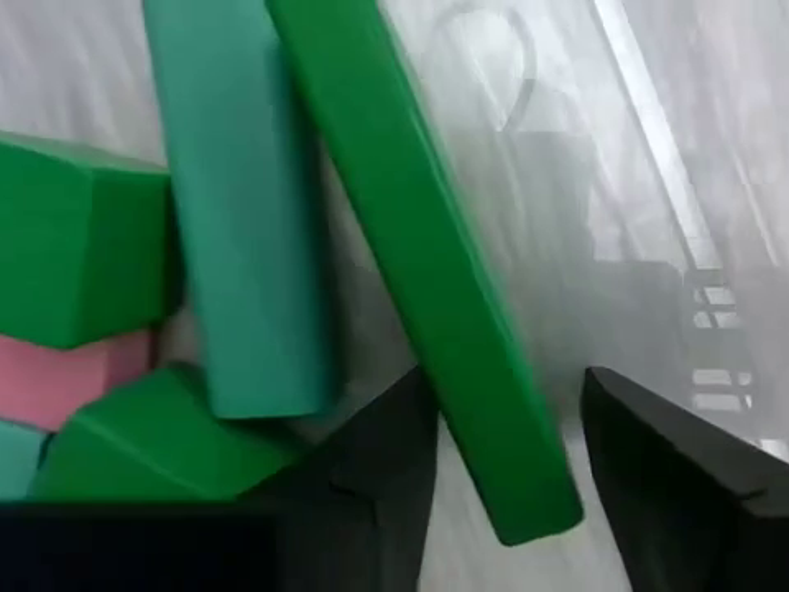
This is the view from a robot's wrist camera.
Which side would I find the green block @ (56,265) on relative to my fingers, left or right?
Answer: left
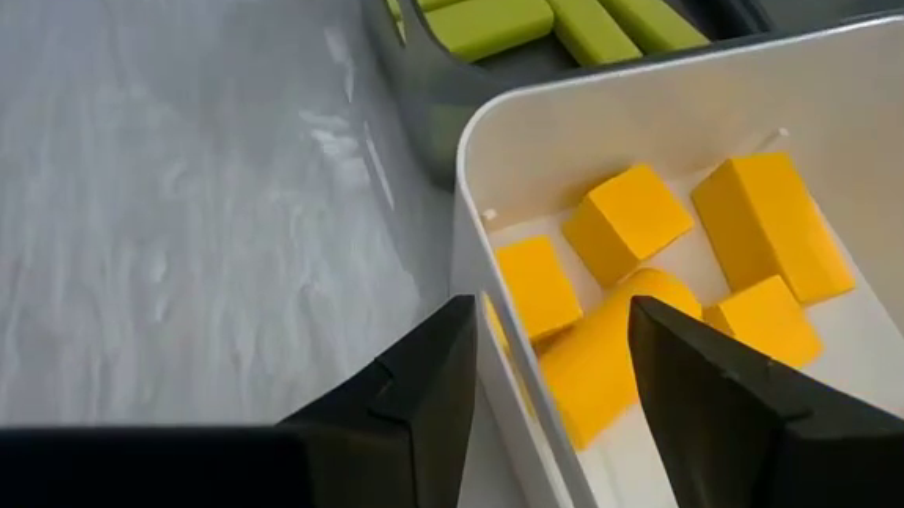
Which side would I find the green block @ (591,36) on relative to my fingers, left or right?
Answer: right
